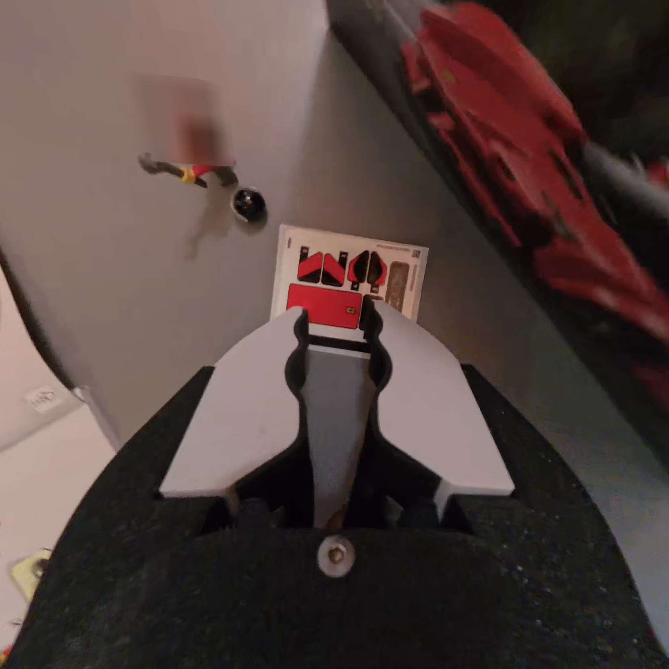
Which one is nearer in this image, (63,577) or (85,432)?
(63,577)

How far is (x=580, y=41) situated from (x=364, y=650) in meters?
0.10

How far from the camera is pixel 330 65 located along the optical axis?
5.43 inches

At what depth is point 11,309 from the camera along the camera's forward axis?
15.3cm

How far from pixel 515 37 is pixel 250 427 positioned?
99mm

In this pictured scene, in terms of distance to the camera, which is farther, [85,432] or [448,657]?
[85,432]

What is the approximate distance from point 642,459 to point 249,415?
17.6 centimetres

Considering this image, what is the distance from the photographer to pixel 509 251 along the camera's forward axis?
5.01 inches

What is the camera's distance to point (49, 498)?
0.525 ft

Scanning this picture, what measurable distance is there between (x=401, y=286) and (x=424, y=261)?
1.5 centimetres

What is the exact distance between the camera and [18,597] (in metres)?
0.16

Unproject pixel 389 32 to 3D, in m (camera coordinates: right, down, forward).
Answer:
(0.017, -0.095, 0.100)

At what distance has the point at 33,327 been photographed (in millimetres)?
155

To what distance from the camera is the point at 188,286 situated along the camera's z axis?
14.9cm

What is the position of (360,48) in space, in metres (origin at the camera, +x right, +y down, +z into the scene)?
(0.010, -0.112, 0.125)

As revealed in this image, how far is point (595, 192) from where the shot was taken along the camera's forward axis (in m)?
0.07

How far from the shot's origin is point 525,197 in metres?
0.09

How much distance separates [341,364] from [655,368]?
0.11 meters

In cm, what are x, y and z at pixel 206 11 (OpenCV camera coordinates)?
(-5.4, -13.9, 13.9)

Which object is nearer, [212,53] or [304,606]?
[304,606]

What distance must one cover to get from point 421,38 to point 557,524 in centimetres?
12.1
